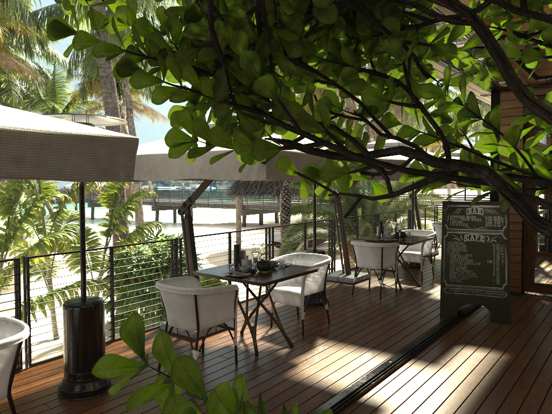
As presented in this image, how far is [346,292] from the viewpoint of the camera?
705 cm

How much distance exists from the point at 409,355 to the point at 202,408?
204 centimetres

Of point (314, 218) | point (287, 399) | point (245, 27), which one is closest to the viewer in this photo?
point (245, 27)

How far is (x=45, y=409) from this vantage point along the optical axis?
3464 millimetres

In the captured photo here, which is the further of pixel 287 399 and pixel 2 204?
pixel 2 204

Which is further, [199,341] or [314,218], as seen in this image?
[314,218]

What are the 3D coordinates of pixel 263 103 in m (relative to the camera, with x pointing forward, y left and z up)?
(0.42, 0.01, 0.08)

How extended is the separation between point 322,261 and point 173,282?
1712 mm

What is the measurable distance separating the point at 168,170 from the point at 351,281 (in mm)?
4659

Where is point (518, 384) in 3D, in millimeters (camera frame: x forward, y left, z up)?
(3869, -1966, -1507)

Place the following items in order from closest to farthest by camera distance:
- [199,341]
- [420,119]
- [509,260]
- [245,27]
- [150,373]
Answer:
[245,27] → [150,373] → [199,341] → [509,260] → [420,119]

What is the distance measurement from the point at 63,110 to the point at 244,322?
104 ft

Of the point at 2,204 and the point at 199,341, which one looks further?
the point at 2,204

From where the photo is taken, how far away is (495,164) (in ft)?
1.55

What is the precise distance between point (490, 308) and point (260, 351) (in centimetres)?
283

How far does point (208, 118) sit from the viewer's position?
1.46 feet

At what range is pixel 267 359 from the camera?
4.42 metres

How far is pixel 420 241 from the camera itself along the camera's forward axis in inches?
283

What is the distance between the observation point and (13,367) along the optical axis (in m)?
2.77

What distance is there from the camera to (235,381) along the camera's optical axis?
0.97 feet

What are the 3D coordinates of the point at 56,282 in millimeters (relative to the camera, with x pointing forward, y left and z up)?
(17705, 8137, -3124)

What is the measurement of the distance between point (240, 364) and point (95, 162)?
107 inches

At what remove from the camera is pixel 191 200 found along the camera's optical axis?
5354 millimetres
